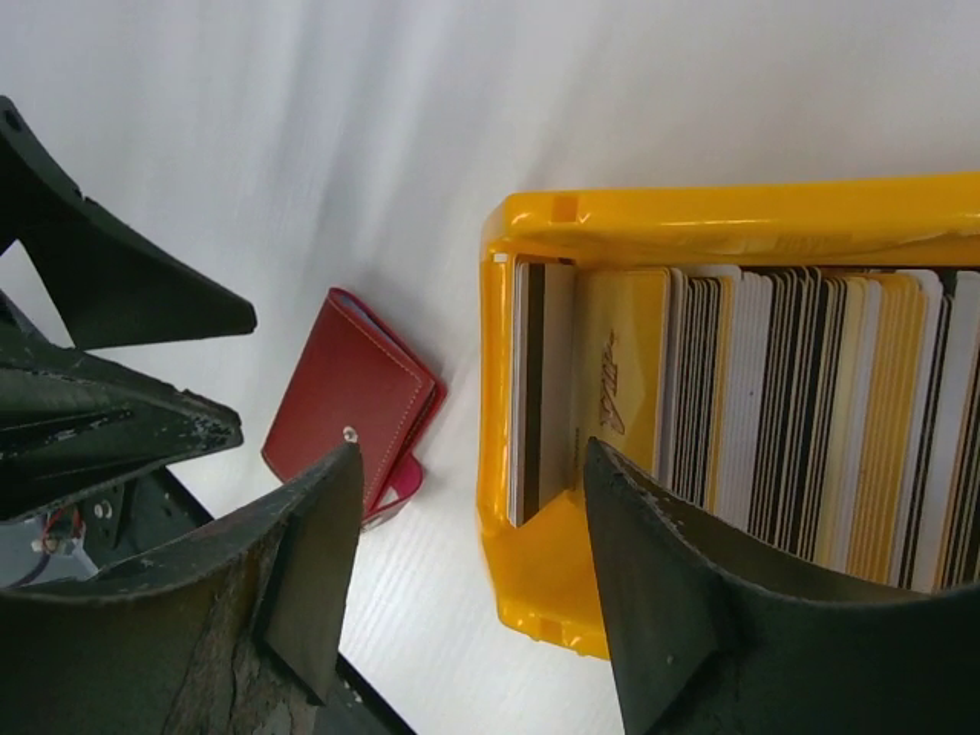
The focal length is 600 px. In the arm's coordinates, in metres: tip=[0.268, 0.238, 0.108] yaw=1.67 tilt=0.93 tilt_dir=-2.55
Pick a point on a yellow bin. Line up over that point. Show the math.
Yellow bin: at (890, 222)
Going straight down, the gripper lands at: (585, 416)
Gap right in the image ≈ 0.084 m
Gap up in the image ≈ 0.052 m
Image right, in the arm's axes = (cos(yaw), sin(yaw)) = (cos(1.67), sin(1.67)) = (-0.099, 0.995)
Image up, in the arm's axes = (-sin(yaw), cos(yaw)) = (-0.995, -0.099)
Move = gap right × image right + gap up × image up = 0.084 × (-0.099, 0.995) + 0.052 × (-0.995, -0.099) = (-0.060, 0.078) m
Target = tip + move = (0.268, 0.238) + (-0.060, 0.078) = (0.208, 0.316) m
Distance to move = √((-0.060)² + 0.078²) = 0.098 m
Lined up before the move (within 0.02 m)? 0.098 ≥ 0.02, so no
